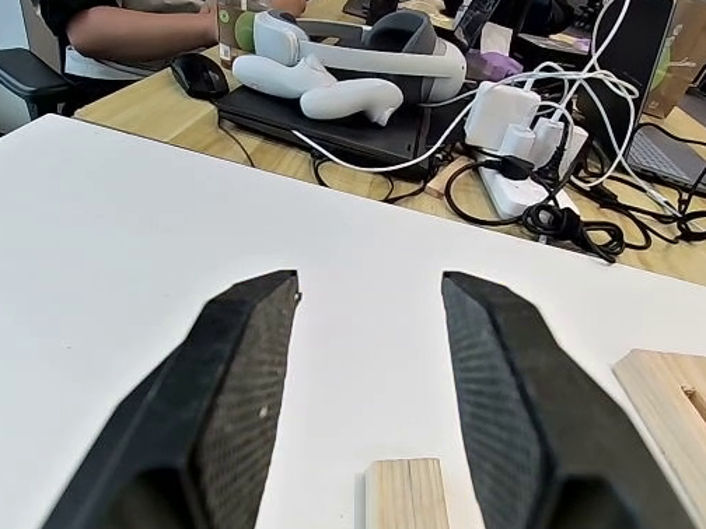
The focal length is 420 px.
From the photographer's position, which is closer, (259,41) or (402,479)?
(402,479)

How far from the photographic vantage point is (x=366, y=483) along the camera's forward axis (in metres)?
0.216

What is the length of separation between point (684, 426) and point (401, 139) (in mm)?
404

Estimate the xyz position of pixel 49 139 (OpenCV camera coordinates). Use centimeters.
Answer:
(-27.0, -11.1, 39.3)

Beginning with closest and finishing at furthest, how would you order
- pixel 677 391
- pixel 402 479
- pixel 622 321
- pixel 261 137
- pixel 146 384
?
pixel 146 384 → pixel 402 479 → pixel 677 391 → pixel 622 321 → pixel 261 137

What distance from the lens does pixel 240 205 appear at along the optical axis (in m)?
0.381

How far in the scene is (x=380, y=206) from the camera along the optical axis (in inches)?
16.88

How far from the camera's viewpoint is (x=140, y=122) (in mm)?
474

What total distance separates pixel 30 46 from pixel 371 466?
1.465 meters

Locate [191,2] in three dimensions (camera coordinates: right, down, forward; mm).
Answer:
(-318, -519, 864)

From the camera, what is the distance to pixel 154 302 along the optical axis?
27.8 cm

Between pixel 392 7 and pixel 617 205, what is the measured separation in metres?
0.877

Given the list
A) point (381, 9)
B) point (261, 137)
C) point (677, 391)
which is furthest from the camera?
point (381, 9)

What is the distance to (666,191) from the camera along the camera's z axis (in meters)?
0.664

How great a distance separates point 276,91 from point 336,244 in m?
0.262

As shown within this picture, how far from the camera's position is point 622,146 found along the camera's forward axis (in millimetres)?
539

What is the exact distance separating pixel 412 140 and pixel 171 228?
319 mm

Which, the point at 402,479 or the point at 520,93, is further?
the point at 520,93

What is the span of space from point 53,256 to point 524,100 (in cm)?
51.4

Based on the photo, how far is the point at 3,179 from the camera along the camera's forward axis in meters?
0.339

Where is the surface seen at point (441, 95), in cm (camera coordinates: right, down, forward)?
(13.0, -24.5, 61.5)

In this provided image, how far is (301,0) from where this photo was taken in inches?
41.39

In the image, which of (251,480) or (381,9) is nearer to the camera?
(251,480)
